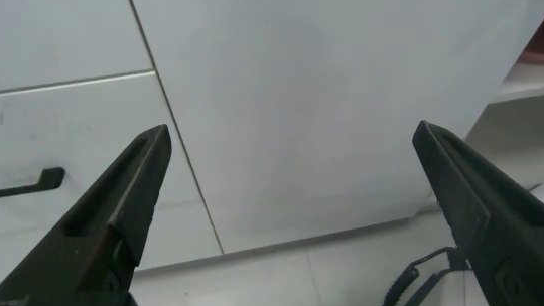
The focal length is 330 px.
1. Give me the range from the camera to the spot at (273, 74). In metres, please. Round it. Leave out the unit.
0.32
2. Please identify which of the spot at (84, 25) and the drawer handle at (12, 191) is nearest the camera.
spot at (84, 25)
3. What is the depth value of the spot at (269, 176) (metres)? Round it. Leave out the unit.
0.46
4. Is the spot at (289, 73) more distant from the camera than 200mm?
Yes.
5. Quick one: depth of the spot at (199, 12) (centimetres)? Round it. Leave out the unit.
25
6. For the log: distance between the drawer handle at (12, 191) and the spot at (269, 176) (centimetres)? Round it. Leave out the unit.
30
